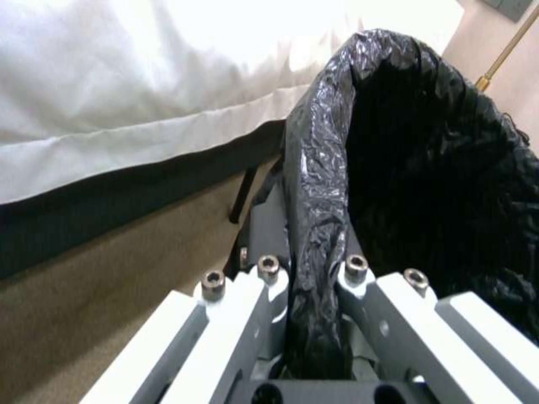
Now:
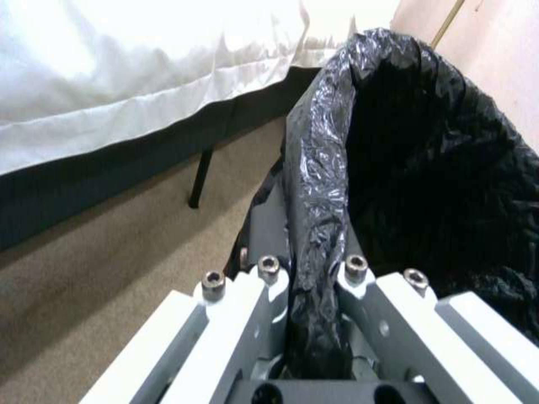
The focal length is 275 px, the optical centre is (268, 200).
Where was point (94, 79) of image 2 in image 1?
[175, 92]
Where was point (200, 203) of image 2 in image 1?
[240, 218]
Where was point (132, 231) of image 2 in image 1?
[176, 240]
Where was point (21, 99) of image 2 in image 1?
[114, 107]
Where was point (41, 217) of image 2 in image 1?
[106, 220]
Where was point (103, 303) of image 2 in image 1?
[147, 309]
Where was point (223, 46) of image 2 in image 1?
[286, 67]
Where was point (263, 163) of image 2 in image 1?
hidden
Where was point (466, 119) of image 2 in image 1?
moved
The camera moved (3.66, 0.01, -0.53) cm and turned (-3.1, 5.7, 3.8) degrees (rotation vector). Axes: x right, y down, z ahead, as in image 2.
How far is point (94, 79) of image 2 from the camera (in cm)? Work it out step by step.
Same point in image 1: (175, 92)
Lens distortion: small, but non-square pixels can throw off triangulation
Depth ≈ 21.9 cm
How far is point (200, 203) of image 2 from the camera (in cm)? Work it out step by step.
Same point in image 1: (240, 218)
Lens distortion: small
With the camera's turn undone = (240, 218) rotated by (3.1, -5.7, -3.8) degrees = (213, 206)
Parallax in x = 213 - 200 = 13 px
Pixels from centre = 213 - 268 = -55 px
Depth = (focal length × move right - pixels from centre × move ahead) / parallax = (275 × 3.66 - (-55) × (-0.53)) / 13 = (1006.5 - 29.15) / 13 = 977.35 / 13 = 75.2 cm
